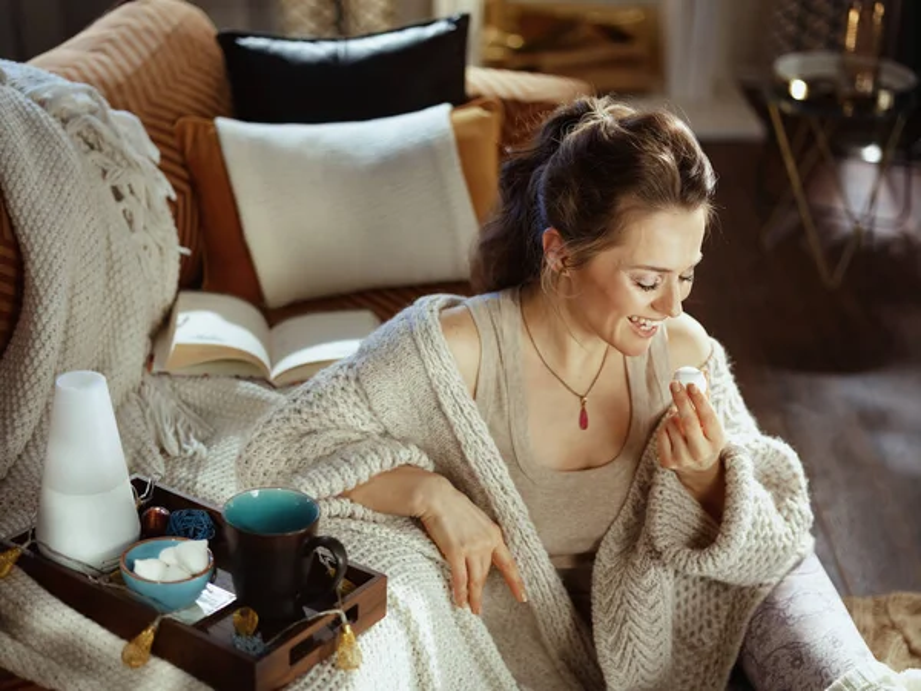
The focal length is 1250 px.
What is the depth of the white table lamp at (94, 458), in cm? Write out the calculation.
Edge pixels: (86, 370), (85, 570)
Actual span: about 21.3 cm
Span in the image = sqrt((86 - 85)^2 + (570 - 370)^2) = 200 px
Depth = focal length * actual span / span in the image = 1250 * 21.3 / 200 = 133.1 cm
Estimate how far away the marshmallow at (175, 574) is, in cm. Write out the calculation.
Edge pixels: (162, 575), (191, 575)
Actual span: about 3.0 cm
Span in the image = 191 - 162 = 29 px
Depth = focal length * actual span / span in the image = 1250 * 3.0 / 29 = 129.3 cm
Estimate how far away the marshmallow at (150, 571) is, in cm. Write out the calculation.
Edge pixels: (133, 568), (167, 568)
Actual span: about 3.5 cm
Span in the image = 167 - 133 = 34 px
Depth = focal length * actual span / span in the image = 1250 * 3.5 / 34 = 128.7 cm
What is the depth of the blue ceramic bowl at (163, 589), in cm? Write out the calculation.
Edge pixels: (119, 569), (212, 569)
Actual span: about 9.5 cm
Span in the image = 212 - 119 = 93 px
Depth = focal length * actual span / span in the image = 1250 * 9.5 / 93 = 127.7 cm
